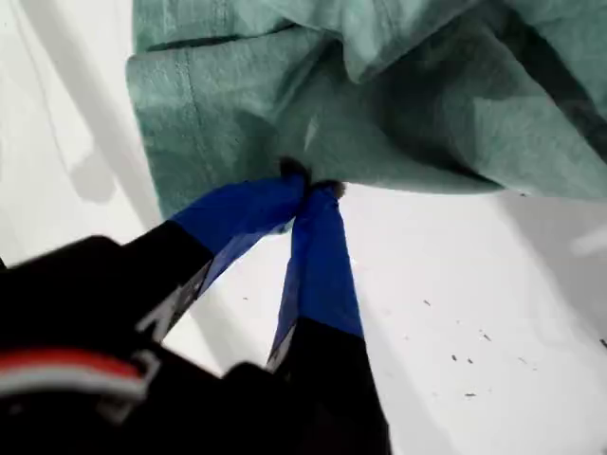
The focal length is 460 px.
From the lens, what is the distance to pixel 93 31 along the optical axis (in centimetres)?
39.8

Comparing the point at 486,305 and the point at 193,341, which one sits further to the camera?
the point at 193,341

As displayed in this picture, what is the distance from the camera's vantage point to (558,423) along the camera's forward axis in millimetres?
279

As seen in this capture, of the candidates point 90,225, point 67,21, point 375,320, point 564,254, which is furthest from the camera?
point 90,225

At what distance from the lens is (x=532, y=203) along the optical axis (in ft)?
0.794

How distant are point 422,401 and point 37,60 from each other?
474 mm

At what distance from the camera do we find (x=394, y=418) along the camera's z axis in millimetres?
358

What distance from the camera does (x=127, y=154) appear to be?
0.433 m

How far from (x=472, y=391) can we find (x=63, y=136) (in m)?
0.455

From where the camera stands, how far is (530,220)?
0.806 ft

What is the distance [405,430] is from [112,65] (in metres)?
0.380

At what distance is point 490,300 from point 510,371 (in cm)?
4.8

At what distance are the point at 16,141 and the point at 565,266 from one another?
589 mm

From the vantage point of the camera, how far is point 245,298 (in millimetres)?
413

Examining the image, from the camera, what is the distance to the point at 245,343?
438 millimetres

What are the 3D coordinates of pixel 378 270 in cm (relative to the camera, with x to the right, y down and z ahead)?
(5.4, 2.9, 31.8)

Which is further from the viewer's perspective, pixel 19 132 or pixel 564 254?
pixel 19 132

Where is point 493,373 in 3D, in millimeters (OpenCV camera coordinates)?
(120, 91, 293)

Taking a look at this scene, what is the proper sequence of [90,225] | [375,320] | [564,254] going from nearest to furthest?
[564,254]
[375,320]
[90,225]

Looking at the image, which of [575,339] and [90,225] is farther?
[90,225]

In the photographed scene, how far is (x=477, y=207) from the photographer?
0.260m

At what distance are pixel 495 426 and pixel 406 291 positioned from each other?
0.338 feet

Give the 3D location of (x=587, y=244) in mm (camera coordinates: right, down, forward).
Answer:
(143, 8, 233)
